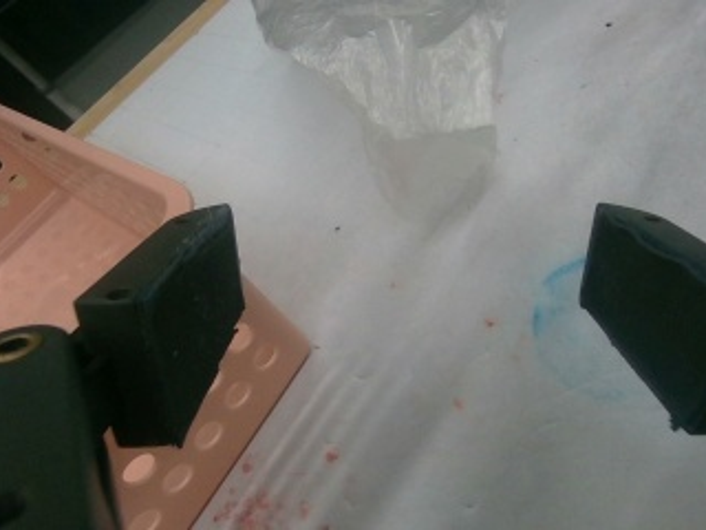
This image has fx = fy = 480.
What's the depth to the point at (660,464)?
approximately 4.6 in
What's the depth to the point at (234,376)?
approximately 6.0 in
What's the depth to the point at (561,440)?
approximately 5.1 in
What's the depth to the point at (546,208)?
approximately 6.8 in
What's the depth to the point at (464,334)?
approximately 6.2 in
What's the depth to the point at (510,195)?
approximately 7.1 in
